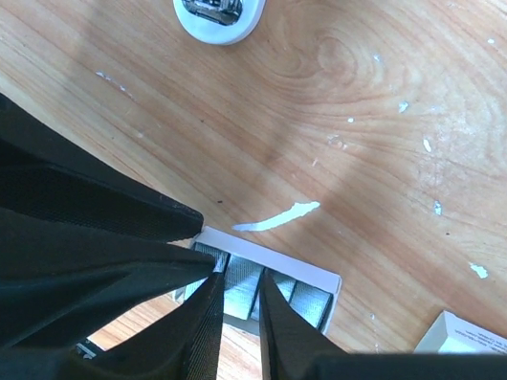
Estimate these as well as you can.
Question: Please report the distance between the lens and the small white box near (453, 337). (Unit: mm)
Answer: 133 millimeters.

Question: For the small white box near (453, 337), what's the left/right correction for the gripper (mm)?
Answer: Right 70 millimeters.

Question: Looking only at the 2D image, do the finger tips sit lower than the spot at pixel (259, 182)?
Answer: Yes.

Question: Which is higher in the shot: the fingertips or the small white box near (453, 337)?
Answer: The fingertips.

